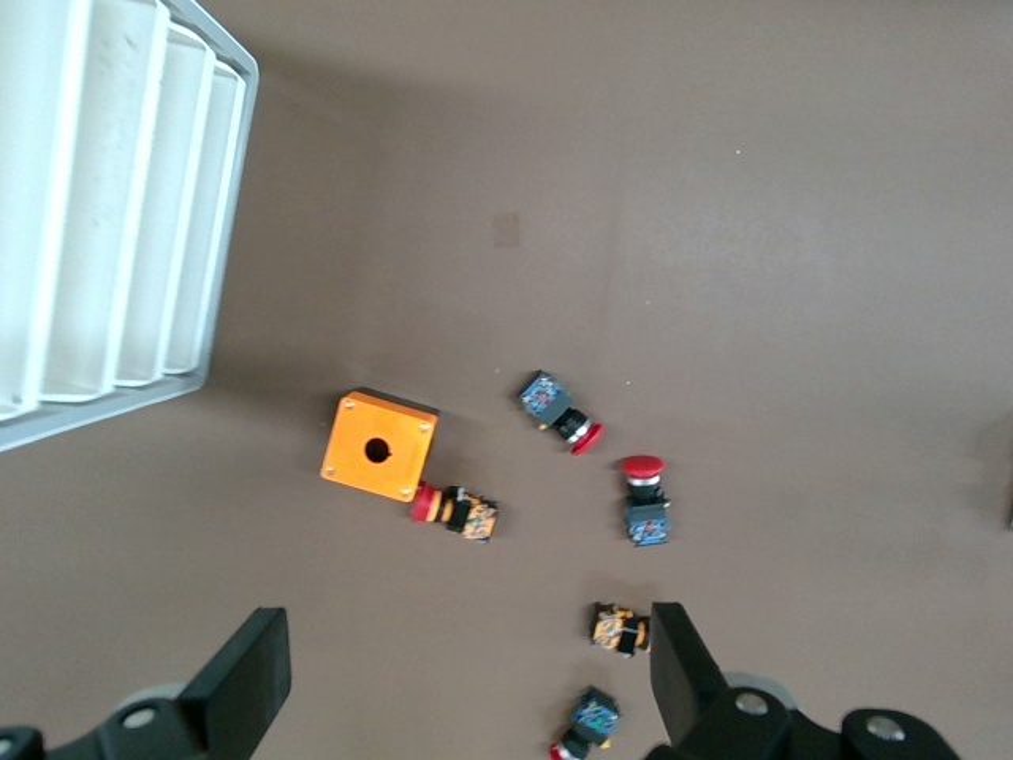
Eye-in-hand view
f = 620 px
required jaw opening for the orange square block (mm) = 78
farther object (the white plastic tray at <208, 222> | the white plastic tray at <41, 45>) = white plastic tray at <208, 222>
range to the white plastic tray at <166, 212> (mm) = 439
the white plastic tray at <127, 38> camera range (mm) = 370
